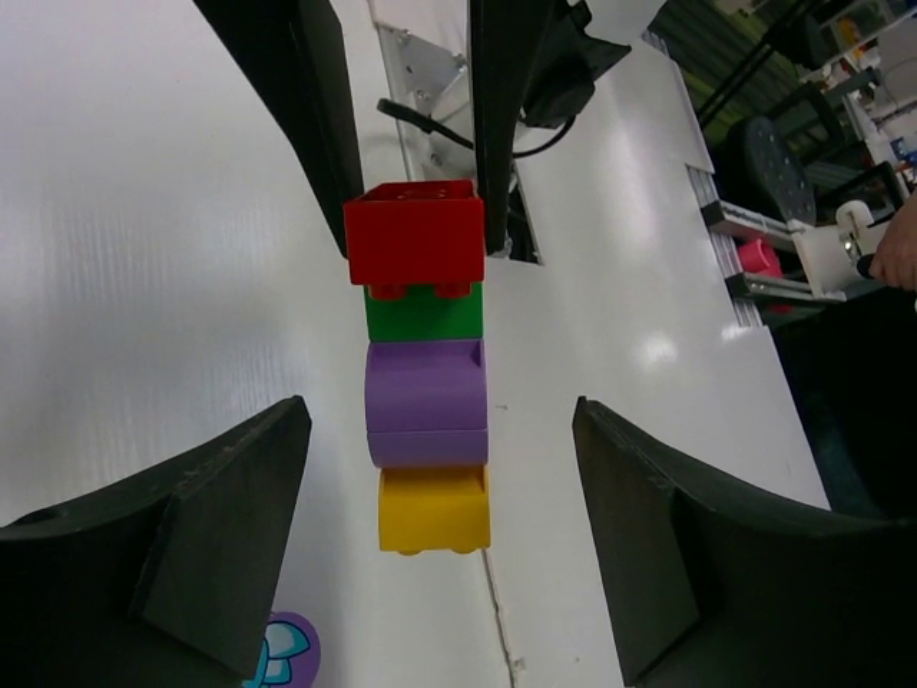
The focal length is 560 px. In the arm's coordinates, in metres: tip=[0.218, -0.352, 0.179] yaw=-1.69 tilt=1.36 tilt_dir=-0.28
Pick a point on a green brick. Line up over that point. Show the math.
Green brick: at (421, 316)
Spot straight below the gripper: (438, 414)
Offset right in the picture ≈ -0.009 m
Offset up in the picture ≈ 0.025 m
Picture right, in the arm's axes = (cos(yaw), sin(yaw)) = (cos(-1.69), sin(-1.69)) = (-0.119, -0.993)
Picture up, in the arm's axes = (-sin(yaw), cos(yaw)) = (0.993, -0.119)
Move = offset right * picture right + offset up * picture up = -0.009 * (-0.119, -0.993) + 0.025 * (0.993, -0.119) = (0.026, 0.006) m
New position = tip + move = (0.218, -0.352) + (0.026, 0.006) = (0.244, -0.346) m
Distance to move = sqrt(0.026^2 + 0.006^2) = 0.027 m
Lined up to begin with (within 0.02 m)? 0.027 >= 0.02, so no
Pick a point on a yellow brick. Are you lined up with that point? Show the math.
Yellow brick: at (431, 508)
Spot straight below the gripper: (438, 414)
Offset right in the picture ≈ 0.011 m
Offset up in the picture ≈ -0.021 m
Picture right, in the arm's axes = (cos(yaw), sin(yaw)) = (cos(-1.69), sin(-1.69)) = (-0.119, -0.993)
Picture up, in the arm's axes = (-sin(yaw), cos(yaw)) = (0.993, -0.119)
Move = offset right * picture right + offset up * picture up = 0.011 * (-0.119, -0.993) + (-0.021) * (0.993, -0.119) = (-0.022, -0.008) m
New position = tip + move = (0.218, -0.352) + (-0.022, -0.008) = (0.196, -0.360) m
Distance to move = sqrt((-0.022)^2 + (-0.008)^2) = 0.023 m
Lined up (within 0.02 m)? 0.023 >= 0.02, so no
